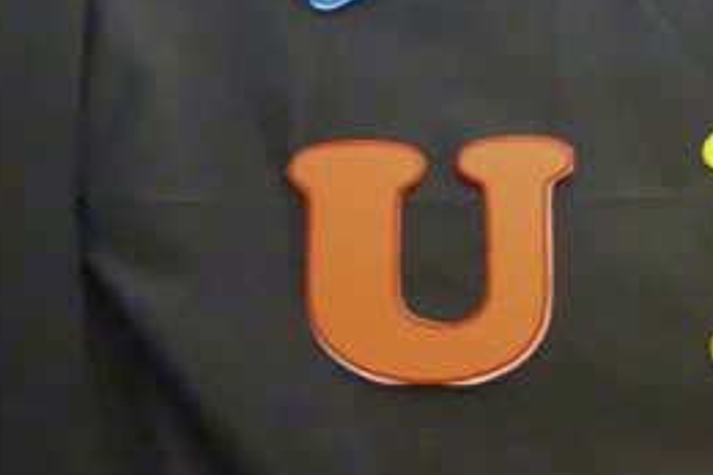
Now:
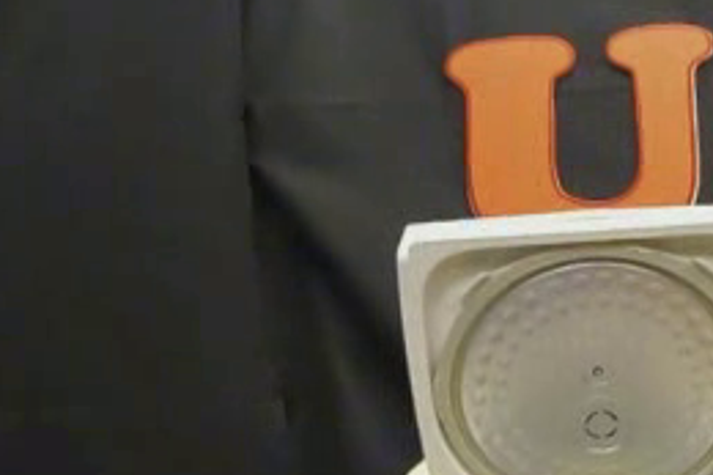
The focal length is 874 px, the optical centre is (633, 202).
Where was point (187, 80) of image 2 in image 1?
[20, 169]
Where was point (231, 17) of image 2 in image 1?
[71, 99]
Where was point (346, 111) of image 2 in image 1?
[184, 210]
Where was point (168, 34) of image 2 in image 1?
[2, 117]
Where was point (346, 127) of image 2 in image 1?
[183, 227]
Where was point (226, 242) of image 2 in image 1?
[55, 344]
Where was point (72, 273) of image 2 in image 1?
out of view
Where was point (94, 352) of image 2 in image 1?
out of view
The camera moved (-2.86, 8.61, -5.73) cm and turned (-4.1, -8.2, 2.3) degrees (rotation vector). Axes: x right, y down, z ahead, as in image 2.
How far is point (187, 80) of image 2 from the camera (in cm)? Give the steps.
Same point in image 1: (20, 169)
Lens distortion: too large to triangulate
Estimated depth ≈ 92.2 cm
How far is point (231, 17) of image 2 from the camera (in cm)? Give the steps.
Same point in image 1: (71, 99)
Lens distortion: too large to triangulate
Estimated depth ≈ 99.2 cm
